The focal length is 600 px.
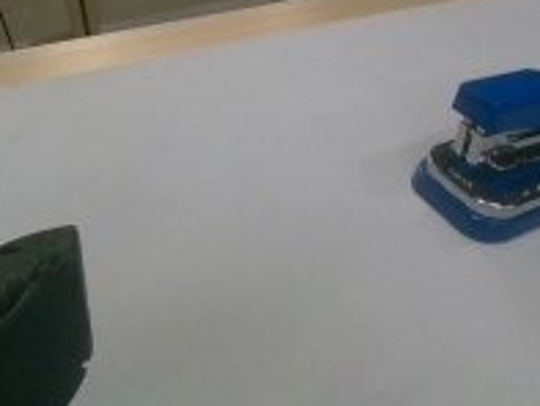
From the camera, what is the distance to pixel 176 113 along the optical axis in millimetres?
330

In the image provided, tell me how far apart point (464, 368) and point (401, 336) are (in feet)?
0.080

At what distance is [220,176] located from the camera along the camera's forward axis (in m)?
0.286

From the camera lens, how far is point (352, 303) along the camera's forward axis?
0.225 m

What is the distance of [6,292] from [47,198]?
0.211 meters

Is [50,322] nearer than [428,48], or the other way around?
[50,322]

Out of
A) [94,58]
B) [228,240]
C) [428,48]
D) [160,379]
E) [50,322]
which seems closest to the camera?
[50,322]

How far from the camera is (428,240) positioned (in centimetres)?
25.3

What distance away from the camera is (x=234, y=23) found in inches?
19.15

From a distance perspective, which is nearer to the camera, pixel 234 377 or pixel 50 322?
pixel 50 322

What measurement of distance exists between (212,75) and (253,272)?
0.169 metres

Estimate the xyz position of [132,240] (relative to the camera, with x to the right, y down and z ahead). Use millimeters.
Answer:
(-57, 16, 252)

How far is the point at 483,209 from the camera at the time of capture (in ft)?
0.815

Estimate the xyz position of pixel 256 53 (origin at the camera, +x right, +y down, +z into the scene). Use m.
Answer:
(-0.008, -0.097, 0.390)

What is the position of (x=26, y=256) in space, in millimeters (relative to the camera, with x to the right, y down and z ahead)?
(-33, 7, 82)

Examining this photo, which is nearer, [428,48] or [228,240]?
[228,240]

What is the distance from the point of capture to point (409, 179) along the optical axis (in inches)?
11.28

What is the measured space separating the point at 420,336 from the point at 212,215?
10.4 centimetres

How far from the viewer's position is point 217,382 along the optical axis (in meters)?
0.198

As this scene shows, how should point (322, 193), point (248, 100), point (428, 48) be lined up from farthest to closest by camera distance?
point (428, 48) > point (248, 100) > point (322, 193)

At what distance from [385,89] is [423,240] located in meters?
0.133

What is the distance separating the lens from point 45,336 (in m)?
0.079
